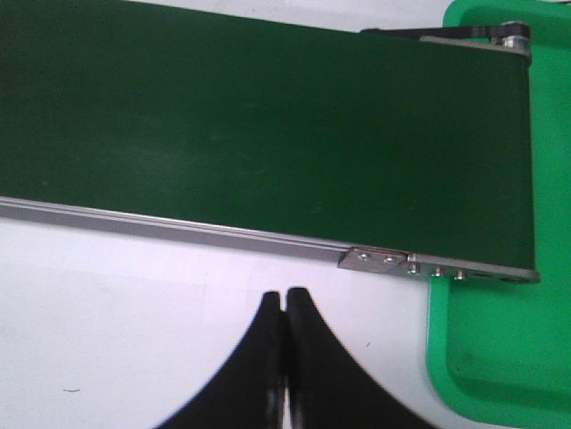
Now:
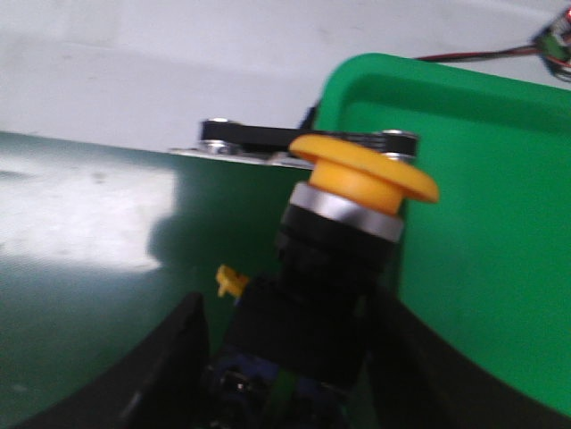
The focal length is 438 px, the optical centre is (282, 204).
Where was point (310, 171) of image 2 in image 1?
[451, 47]
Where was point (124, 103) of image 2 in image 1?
hidden
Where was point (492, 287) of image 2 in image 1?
out of view
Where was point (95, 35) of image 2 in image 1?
out of view
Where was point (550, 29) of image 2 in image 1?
out of view
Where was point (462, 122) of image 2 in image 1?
[566, 53]
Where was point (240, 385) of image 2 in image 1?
on the gripper
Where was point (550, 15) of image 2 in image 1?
out of view
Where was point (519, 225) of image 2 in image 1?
out of view
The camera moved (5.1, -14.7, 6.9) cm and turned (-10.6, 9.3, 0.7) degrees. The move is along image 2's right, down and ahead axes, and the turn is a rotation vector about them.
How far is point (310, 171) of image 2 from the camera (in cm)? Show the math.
Same point in image 1: (451, 47)
Lens distortion: small
Without the rotation = (451, 47) rotated by (10.6, -9.3, -0.7) degrees = (382, -43)
Shift in y = -43 − 171 = -214 px
Pixels from centre = -43 − 204 = -247 px
Depth = (focal length × move down − pixels from centre × move ahead) ÷ shift = (438 × (-14.7) − (-247) × 6.9) ÷ (-214) = (-6438.6 − (-1704.3)) ÷ (-214) = -4734.3 ÷ (-214) = 22.1 cm
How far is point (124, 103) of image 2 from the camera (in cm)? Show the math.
Same point in image 1: hidden, so can't triangulate
Estimated depth ≈ 27.3 cm
